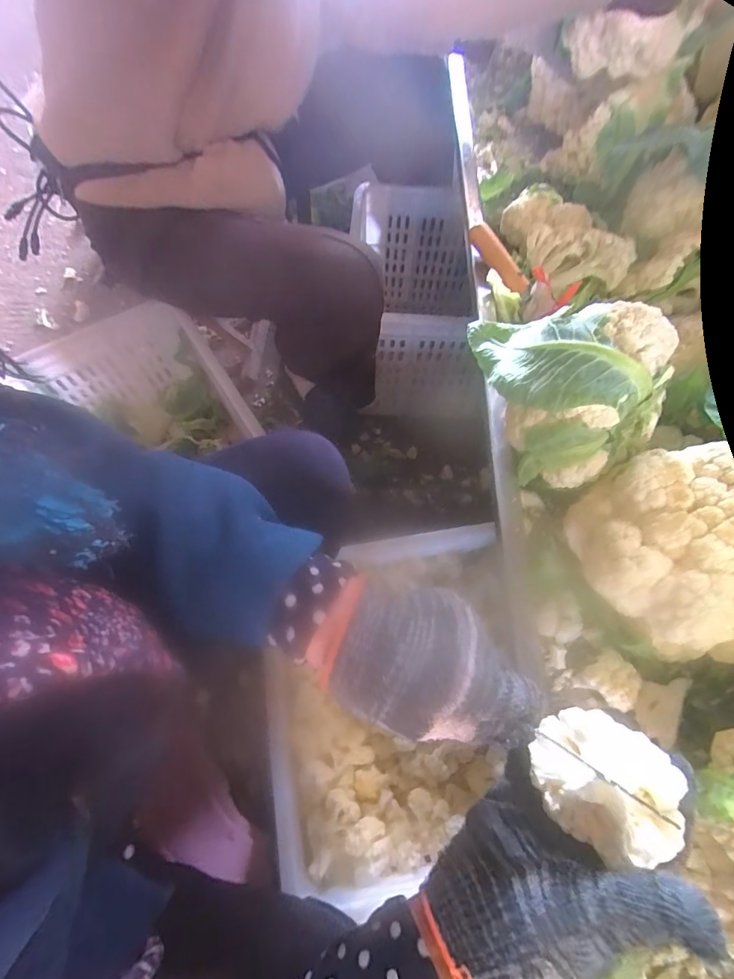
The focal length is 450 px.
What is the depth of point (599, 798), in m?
0.220
